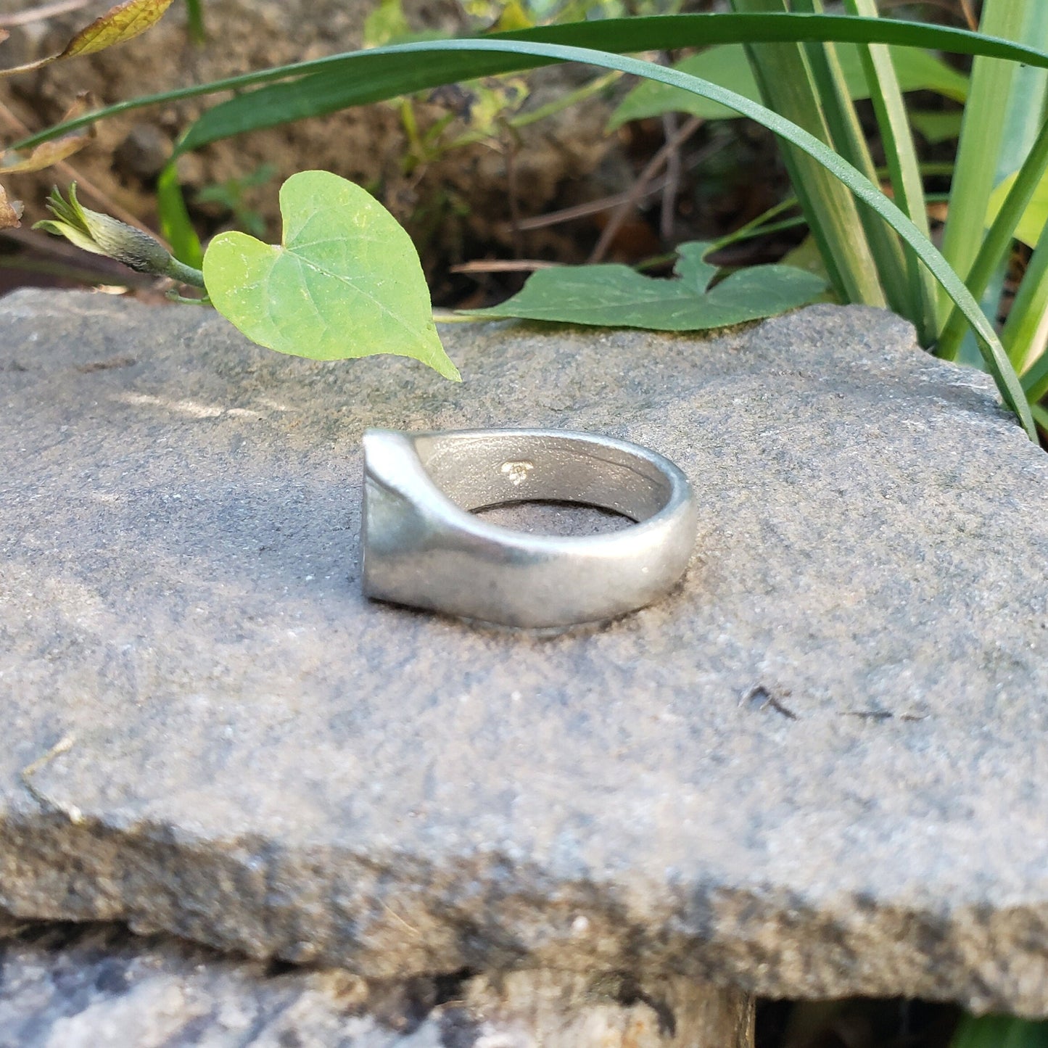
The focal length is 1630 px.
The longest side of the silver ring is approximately 2.5 cm.
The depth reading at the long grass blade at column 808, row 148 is 14.2 cm.
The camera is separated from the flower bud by 14.8 cm.
